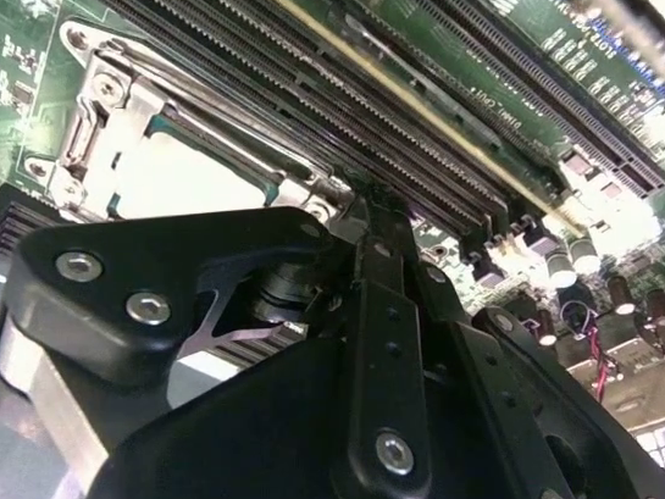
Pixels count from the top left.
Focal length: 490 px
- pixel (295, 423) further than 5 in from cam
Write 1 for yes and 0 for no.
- 0
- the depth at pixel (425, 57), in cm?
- 12.1 cm.
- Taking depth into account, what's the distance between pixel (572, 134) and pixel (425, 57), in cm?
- roughly 4.3 cm
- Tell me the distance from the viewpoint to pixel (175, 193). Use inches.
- About 6.1 in from the camera.
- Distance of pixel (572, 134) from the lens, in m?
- The camera is 0.122 m from pixel (572, 134).
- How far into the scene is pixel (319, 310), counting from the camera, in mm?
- The camera is 113 mm from pixel (319, 310).
